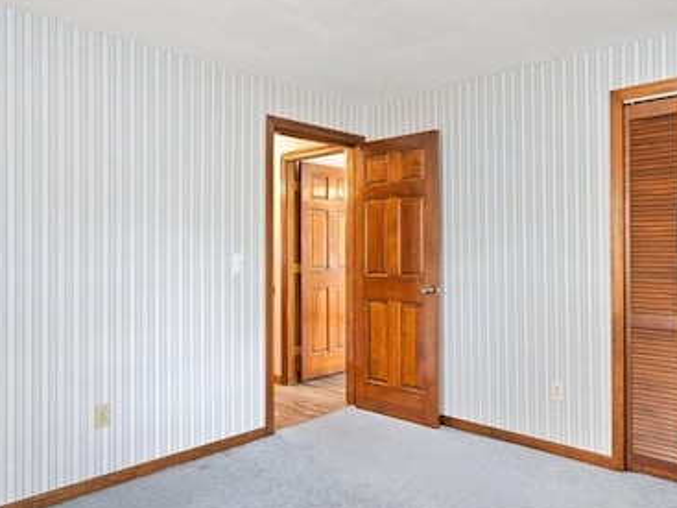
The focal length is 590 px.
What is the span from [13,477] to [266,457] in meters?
1.25

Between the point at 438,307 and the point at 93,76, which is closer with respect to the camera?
the point at 93,76

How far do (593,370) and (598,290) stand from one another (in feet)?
1.47

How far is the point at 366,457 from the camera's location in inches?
136

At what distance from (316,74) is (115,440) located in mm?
2387

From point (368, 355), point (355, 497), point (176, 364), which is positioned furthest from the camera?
point (368, 355)

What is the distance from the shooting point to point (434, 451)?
350 centimetres

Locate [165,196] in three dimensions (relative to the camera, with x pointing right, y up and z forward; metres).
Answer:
(-0.95, 0.32, 3.44)

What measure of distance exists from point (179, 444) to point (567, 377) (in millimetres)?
2250

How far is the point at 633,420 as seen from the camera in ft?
10.0

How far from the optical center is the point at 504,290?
144 inches

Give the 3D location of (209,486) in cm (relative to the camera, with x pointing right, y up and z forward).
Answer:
(-64, -118, 311)

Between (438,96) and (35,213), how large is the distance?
2536 millimetres

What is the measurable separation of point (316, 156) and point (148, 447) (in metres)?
2.62

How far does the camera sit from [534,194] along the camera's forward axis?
3.49m

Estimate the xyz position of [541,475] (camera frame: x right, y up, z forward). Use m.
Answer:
(1.09, -1.18, 3.06)

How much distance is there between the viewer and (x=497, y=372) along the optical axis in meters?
3.70

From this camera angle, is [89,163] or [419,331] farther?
[419,331]

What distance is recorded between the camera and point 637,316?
3.04 metres

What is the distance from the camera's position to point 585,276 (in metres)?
3.23

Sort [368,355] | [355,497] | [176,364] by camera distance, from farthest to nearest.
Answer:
[368,355], [176,364], [355,497]

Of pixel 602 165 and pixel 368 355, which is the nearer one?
pixel 602 165

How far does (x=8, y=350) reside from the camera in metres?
2.87
